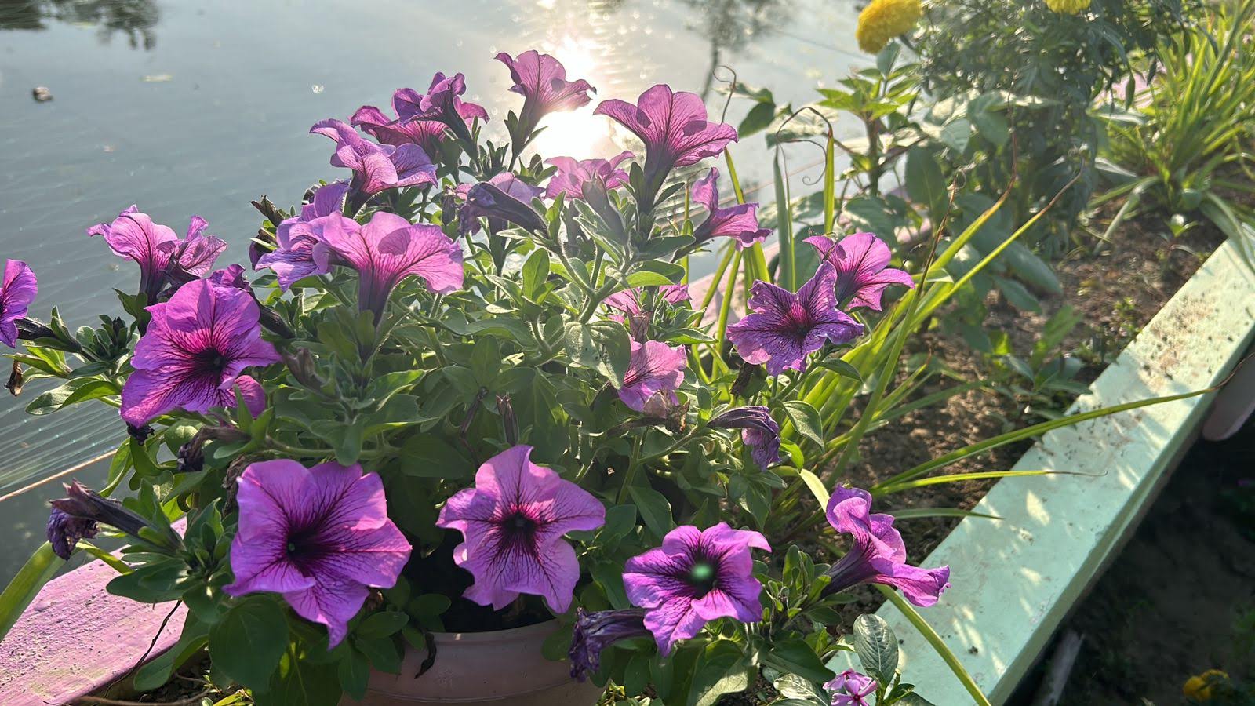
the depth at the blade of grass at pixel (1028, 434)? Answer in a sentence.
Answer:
Seen from the camera, the blade of grass at pixel (1028, 434) lies at a depth of 76.1 centimeters.
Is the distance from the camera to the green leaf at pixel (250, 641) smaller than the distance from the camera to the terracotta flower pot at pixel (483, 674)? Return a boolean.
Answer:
True
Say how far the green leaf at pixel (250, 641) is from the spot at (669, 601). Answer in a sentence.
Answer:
In the real scene, the green leaf at pixel (250, 641) and the spot at (669, 601) are separated by 16.9 centimeters, point to point.
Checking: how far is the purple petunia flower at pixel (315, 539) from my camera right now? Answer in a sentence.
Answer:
The purple petunia flower at pixel (315, 539) lies at roughly 46.5 centimeters from the camera.
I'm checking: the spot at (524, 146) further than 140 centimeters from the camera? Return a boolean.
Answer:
False
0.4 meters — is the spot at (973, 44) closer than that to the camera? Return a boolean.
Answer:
False
